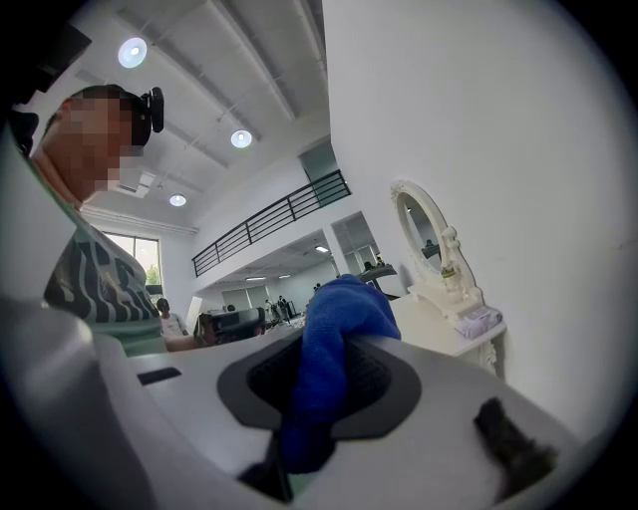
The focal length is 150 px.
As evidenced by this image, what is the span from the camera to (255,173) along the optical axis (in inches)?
165.52

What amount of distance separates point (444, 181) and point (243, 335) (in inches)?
31.42

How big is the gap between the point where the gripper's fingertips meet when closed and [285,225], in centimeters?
385.8

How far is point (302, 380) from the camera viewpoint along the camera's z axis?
8.4 centimetres

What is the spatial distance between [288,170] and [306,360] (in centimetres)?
474.5

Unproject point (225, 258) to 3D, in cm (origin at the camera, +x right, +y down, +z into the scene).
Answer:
(-308.3, 12.0, 429.6)

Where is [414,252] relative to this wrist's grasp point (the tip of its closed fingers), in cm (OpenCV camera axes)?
(71.8, -7.0, 95.7)

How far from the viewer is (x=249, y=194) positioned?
4.238 m

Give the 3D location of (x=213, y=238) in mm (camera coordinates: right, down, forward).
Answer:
(-3765, -560, 4518)

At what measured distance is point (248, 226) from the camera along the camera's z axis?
4161 millimetres

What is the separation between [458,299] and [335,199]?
3.404m

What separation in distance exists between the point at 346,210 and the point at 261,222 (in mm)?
2413

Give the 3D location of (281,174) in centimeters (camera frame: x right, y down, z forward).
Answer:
(-120.7, -235.4, 402.8)

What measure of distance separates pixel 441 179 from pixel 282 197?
13.306ft

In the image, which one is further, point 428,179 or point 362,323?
point 428,179

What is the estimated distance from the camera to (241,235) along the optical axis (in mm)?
4229

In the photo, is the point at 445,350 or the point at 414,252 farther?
the point at 414,252

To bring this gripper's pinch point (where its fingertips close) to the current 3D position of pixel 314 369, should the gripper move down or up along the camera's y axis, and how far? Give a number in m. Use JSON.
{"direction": "down", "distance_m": 0.022}

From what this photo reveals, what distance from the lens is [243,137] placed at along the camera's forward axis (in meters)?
3.006

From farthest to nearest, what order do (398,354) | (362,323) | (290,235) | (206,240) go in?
1. (206,240)
2. (290,235)
3. (362,323)
4. (398,354)

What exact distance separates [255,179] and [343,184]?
2.767m

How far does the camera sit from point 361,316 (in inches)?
3.80

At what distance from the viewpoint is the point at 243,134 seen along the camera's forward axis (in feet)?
9.708

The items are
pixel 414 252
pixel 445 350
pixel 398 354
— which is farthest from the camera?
pixel 414 252

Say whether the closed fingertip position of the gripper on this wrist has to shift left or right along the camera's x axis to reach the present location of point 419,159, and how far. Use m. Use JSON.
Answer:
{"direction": "right", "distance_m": 0.459}

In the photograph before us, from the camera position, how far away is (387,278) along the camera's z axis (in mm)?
1513

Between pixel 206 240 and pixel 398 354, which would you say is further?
pixel 206 240
